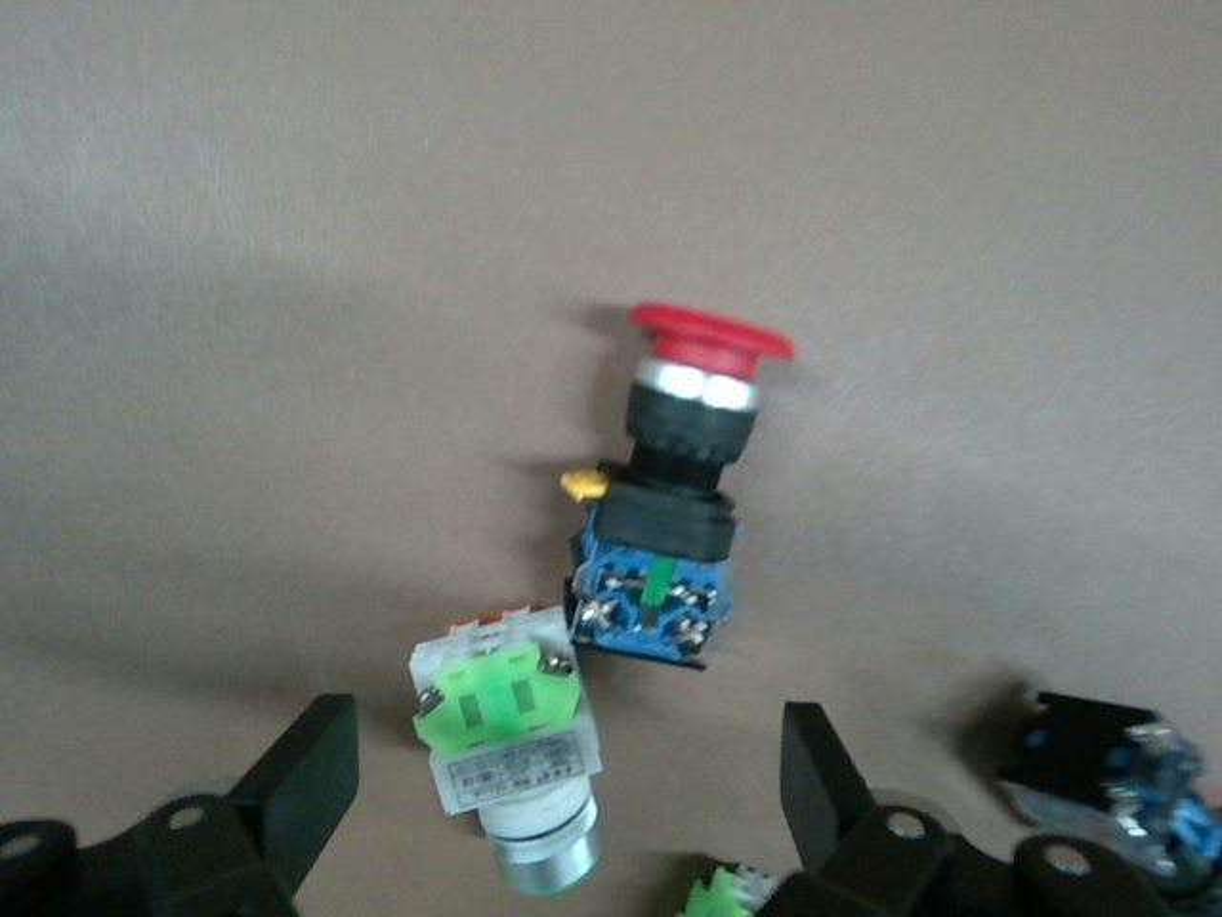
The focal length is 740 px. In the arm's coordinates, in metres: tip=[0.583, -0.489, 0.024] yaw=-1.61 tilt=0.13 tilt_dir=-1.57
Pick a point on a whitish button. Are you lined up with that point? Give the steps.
Whitish button: pixel (503, 736)
Where the gripper would land: (570, 745)
Gap right in the picture ≈ -0.015 m
Gap up in the picture ≈ 0.002 m
Picture right, in the arm's axes = (cos(yaw), sin(yaw)) = (cos(-1.61), sin(-1.61)) = (-0.039, -0.999)
Picture up, in the arm's axes = (-sin(yaw), cos(yaw)) = (0.999, -0.039)
Move = gap right × picture right + gap up × picture up = -0.015 × (-0.039, -0.999) + 0.002 × (0.999, -0.039) = (0.003, 0.015) m
Target = tip + move = (0.583, -0.489) + (0.003, 0.015) = (0.586, -0.474) m
Length of the move = √(0.003² + 0.015²) = 0.015 m
Lined up (within 0.02 m)? 0.015 < 0.02, so yes
